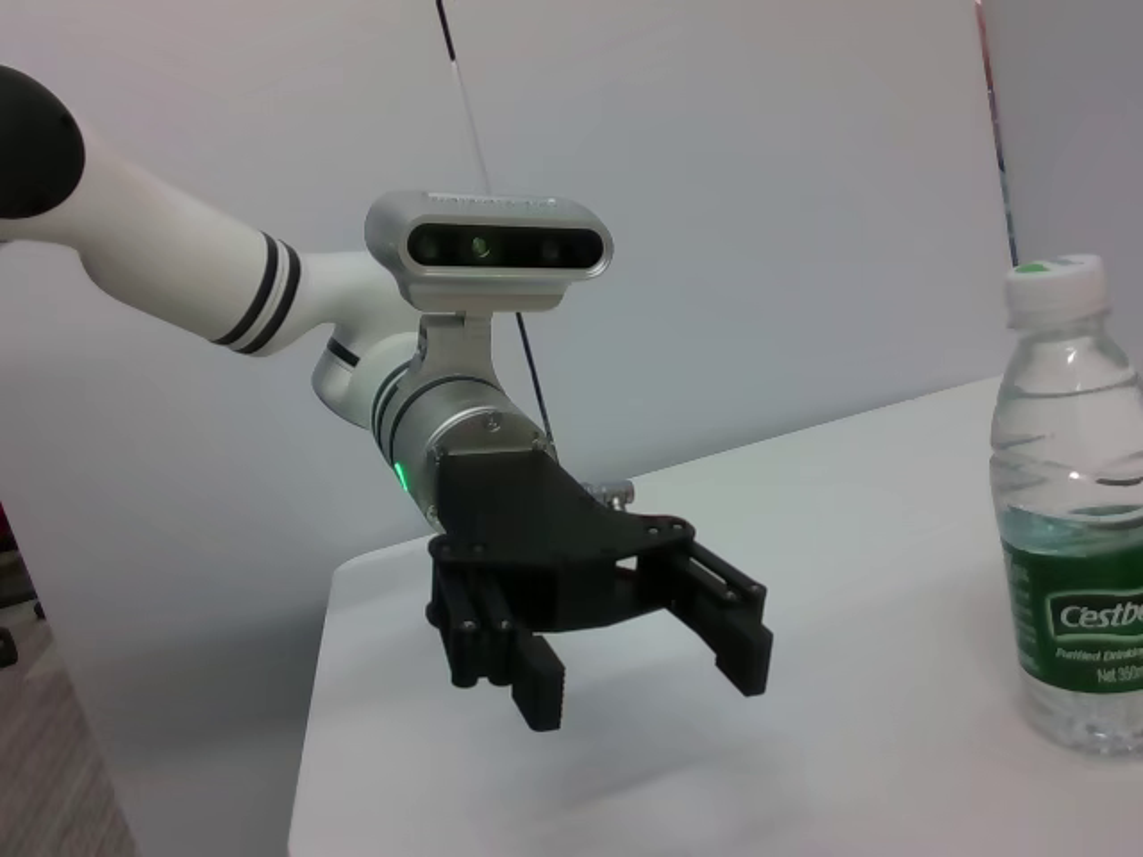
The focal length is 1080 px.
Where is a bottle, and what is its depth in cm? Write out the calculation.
Pixel: (1076, 570)
Edge pixels: (1066, 256), (1066, 747)
Size in the image = 747 − 256 = 491 px
True size ≈ 18.0 cm
Distance from the camera = focal length × true size ÷ size in the image = 1080 × 18.0 ÷ 491 = 39.6 cm
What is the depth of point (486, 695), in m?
0.563
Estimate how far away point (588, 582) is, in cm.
37.2
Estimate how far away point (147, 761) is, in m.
0.861
